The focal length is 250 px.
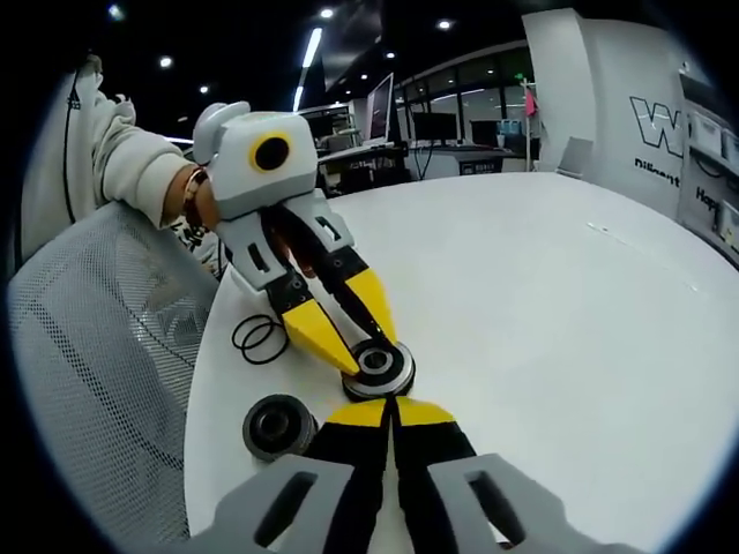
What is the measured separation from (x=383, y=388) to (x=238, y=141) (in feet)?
0.513

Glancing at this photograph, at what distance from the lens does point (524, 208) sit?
38.5 centimetres

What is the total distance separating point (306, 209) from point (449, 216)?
10.70 inches

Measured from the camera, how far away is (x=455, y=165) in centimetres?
188.1

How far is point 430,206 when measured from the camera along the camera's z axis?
1.420 feet

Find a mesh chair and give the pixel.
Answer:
[103, 381]

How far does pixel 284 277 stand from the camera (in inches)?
5.33

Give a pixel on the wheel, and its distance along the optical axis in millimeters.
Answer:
(379, 365), 132 millimeters

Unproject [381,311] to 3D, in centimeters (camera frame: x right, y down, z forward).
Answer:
(0.1, 1.7, 14.7)

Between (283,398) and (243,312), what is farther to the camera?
(243,312)

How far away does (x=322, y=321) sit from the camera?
0.427ft

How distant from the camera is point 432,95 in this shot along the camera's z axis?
3.625m

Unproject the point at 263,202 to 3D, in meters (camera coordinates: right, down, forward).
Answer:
(-0.075, -0.052, 0.139)

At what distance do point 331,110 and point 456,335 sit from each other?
5981 millimetres

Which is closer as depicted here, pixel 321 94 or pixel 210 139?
pixel 210 139

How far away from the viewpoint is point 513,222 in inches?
13.04

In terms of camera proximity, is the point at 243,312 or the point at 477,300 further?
the point at 243,312

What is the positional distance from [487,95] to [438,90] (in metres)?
1.205

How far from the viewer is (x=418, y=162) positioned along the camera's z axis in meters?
2.104
